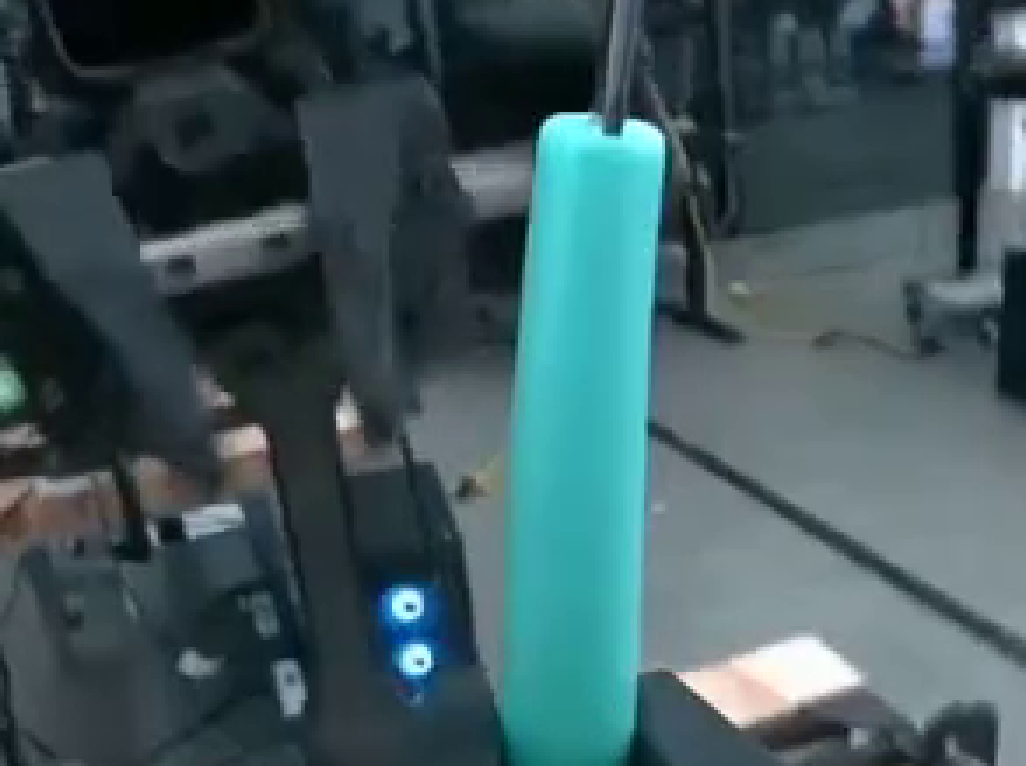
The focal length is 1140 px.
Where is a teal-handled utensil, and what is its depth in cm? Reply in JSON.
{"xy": [579, 442], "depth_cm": 8.5}
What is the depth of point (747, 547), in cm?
303.3
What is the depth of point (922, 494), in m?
3.150
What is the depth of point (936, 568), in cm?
277.0
